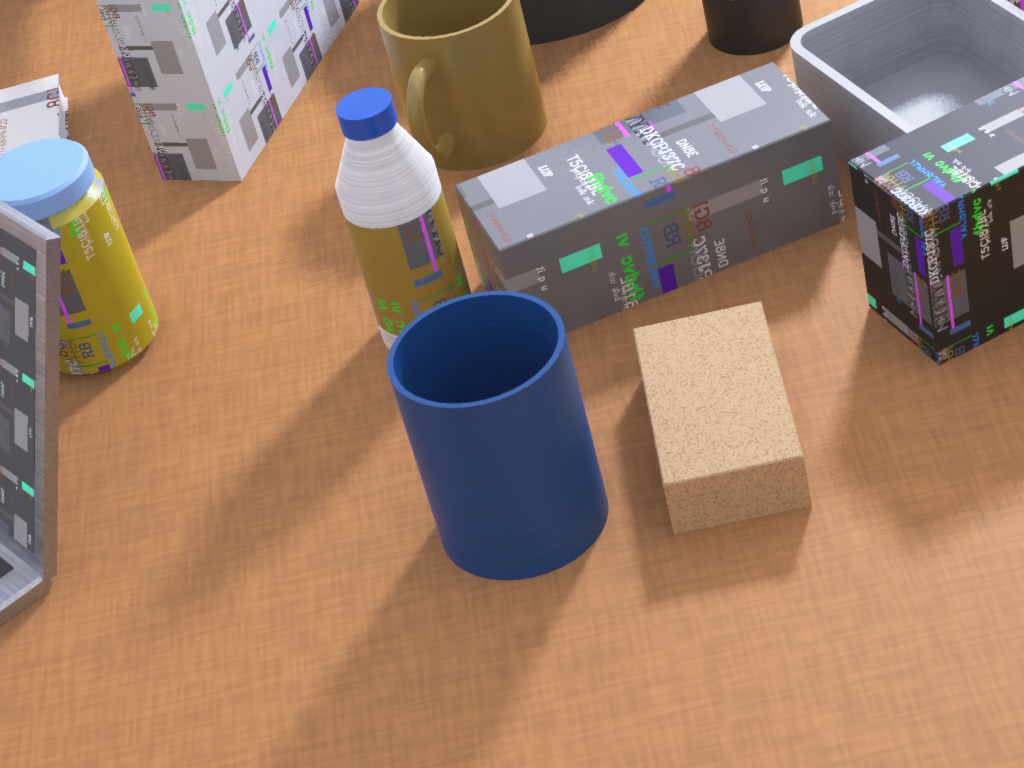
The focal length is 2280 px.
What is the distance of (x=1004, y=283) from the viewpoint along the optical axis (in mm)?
1145

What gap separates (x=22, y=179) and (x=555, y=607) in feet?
1.294

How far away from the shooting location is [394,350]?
1.076m

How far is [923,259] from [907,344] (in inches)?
2.79

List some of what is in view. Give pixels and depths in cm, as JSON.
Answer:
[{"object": "mug", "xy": [464, 78], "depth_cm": 134.4}]

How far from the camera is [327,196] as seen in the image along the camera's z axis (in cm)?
139.6

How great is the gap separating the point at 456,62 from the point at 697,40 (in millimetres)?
187

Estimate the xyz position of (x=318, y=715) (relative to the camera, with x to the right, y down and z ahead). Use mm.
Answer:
(-90, 154, 1059)

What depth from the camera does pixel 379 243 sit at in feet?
3.950

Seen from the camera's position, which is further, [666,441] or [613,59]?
[613,59]

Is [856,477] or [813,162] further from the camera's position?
[813,162]

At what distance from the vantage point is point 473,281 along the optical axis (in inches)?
51.03

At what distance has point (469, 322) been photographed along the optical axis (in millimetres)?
1104

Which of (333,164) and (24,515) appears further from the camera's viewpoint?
(333,164)

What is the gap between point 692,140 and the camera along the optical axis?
123.5cm

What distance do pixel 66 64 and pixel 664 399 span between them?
0.650 meters

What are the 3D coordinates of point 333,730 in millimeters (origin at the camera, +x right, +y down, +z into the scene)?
(-82, 160, 1050)

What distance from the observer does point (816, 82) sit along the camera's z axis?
4.249 feet
